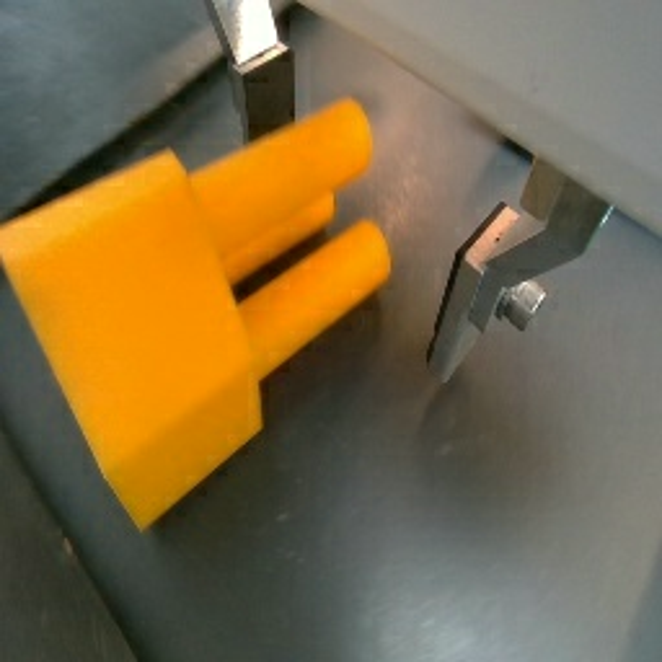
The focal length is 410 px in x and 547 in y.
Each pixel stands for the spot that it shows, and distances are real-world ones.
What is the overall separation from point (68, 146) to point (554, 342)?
205 mm

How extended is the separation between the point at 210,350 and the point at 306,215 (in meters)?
0.069

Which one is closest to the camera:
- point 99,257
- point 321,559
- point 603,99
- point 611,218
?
point 603,99

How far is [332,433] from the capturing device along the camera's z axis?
131mm

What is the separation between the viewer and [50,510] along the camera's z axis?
0.377 ft

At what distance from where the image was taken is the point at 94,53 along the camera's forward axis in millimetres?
179

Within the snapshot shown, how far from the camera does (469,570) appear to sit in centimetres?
11.3

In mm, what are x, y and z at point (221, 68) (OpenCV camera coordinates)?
(-55, -106, 215)

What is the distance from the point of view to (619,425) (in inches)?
5.17

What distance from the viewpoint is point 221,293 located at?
0.101 m

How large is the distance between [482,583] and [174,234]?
0.349ft

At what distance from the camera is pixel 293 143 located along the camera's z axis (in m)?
0.117

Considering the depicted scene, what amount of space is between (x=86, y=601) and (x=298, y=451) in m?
0.063

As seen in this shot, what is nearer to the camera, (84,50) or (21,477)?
(21,477)

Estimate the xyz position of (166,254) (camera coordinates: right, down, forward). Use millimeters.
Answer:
(-37, -14, 94)

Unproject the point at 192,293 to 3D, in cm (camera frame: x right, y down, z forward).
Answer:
(-3.2, -0.7, 9.8)

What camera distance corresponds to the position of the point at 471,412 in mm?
134

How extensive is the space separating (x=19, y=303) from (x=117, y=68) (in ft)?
0.298

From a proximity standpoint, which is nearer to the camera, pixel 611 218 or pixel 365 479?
pixel 365 479

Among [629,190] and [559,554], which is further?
[559,554]

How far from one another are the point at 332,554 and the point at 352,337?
5.7 cm

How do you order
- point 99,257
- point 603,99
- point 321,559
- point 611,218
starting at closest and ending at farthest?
1. point 603,99
2. point 99,257
3. point 321,559
4. point 611,218

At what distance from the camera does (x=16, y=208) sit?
0.536ft
